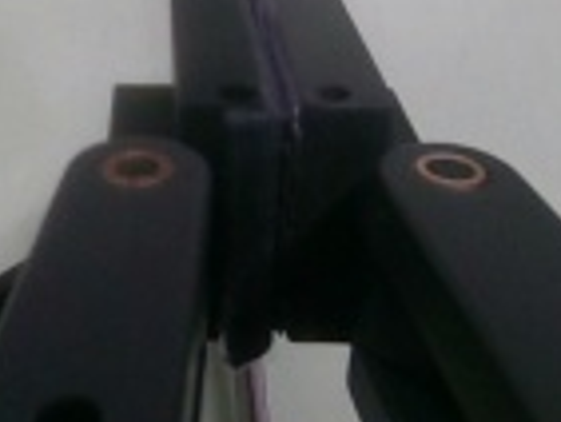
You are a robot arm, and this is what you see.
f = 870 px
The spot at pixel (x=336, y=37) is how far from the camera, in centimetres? 9.6 centimetres
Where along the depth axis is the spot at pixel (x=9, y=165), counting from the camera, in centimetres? 12.6 centimetres
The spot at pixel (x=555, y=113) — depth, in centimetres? 15.9 centimetres
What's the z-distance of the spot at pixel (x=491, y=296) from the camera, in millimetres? 68 millimetres
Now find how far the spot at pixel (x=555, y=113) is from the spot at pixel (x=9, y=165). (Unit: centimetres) 9.6 centimetres
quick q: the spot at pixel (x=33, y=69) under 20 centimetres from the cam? yes
